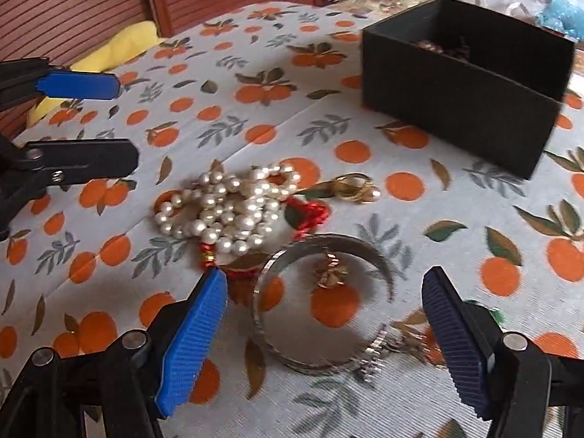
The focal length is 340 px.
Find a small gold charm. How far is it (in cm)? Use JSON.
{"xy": [333, 271], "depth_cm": 14.5}
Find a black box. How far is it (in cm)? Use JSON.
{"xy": [496, 107], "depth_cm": 16.4}
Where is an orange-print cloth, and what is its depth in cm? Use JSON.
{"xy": [260, 433], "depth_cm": 10.1}
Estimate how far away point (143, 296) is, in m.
0.141
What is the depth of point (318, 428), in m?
0.102
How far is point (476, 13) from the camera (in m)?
0.241
